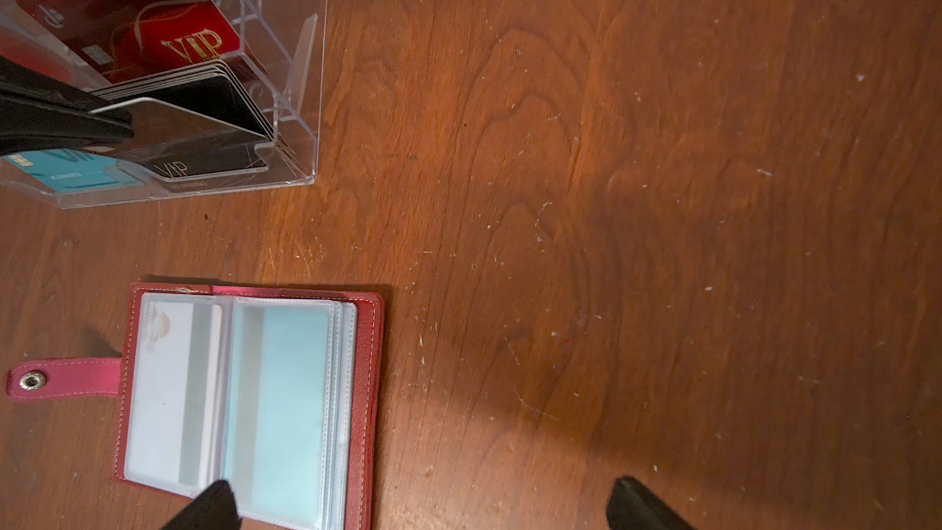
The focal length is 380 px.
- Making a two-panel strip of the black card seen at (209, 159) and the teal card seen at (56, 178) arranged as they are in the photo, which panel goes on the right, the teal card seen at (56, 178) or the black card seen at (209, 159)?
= the black card
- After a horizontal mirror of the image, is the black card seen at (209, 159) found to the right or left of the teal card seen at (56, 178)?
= left
